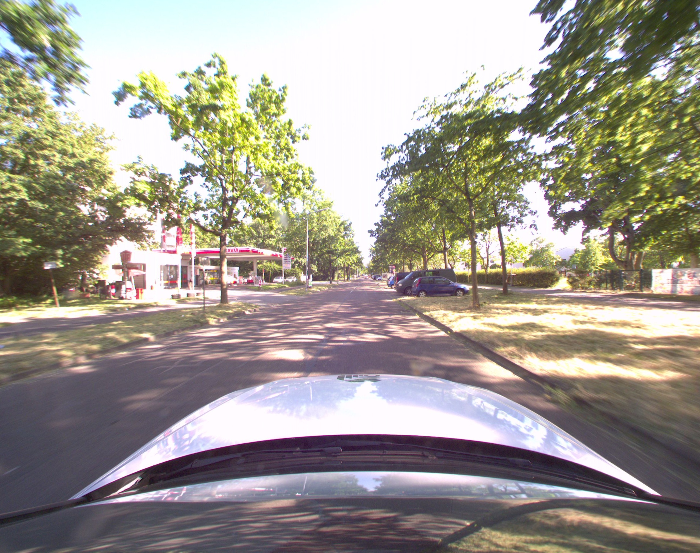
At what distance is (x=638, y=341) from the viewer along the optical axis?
536 centimetres

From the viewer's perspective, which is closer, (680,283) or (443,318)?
(443,318)

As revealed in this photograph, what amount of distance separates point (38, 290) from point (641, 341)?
32.3 metres

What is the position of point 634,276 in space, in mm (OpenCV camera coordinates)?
(18855, 131, 17680)

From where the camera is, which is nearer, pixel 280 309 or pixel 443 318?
pixel 443 318

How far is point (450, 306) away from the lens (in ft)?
39.3

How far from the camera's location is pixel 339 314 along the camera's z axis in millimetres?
10872

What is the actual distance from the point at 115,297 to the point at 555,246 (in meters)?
97.8

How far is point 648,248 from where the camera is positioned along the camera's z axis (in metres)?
16.7

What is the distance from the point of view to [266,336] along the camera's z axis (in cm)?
722

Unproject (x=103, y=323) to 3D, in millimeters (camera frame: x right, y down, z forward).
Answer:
(-9473, 1804, 9853)

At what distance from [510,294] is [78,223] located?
85.1ft

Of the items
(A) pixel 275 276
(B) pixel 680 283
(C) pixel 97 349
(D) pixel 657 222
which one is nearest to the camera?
(C) pixel 97 349

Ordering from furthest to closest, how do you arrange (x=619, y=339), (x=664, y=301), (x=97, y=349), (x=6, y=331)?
(x=664, y=301)
(x=6, y=331)
(x=97, y=349)
(x=619, y=339)

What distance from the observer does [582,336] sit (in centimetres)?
578

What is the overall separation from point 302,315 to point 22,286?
2351 centimetres

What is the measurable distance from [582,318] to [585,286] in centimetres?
1513

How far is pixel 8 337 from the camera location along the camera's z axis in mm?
7710

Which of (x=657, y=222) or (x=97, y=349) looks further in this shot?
(x=657, y=222)

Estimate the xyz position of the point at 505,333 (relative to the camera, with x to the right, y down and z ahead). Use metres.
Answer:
(3.61, 1.37, 6.25)

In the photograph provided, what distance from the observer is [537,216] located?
15.6 m

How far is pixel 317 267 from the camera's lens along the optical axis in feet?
250

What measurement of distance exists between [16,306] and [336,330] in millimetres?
19577
